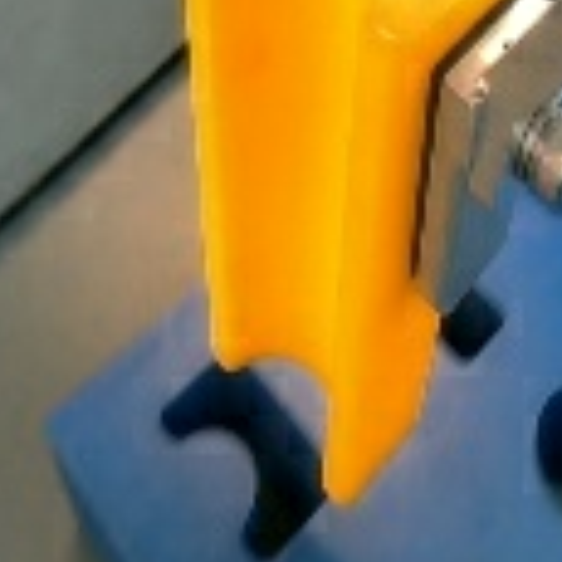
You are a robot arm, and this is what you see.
Could you check if the surface at [266, 144] is closer to the camera than 20 cm? yes
please estimate depth for the surface at [17, 26] 34.6 cm
Estimate the camera's range to the surface at [246, 217]. 16.0 cm
